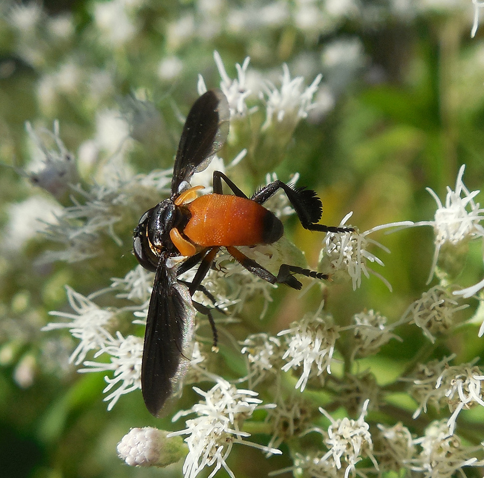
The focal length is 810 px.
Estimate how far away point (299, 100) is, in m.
0.051
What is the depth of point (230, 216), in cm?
4.0
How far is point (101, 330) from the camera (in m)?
0.046
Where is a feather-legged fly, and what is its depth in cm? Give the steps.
Pixel: (204, 242)
Edges: (148, 409), (225, 99)
Apparent span = sqrt((225 - 148)^2 + (409 - 99)^2) = 319 px
Real span: about 1.6 cm
Depth = focal length * real span / apparent span = 810 * 1.6 / 319 = 4.1 cm
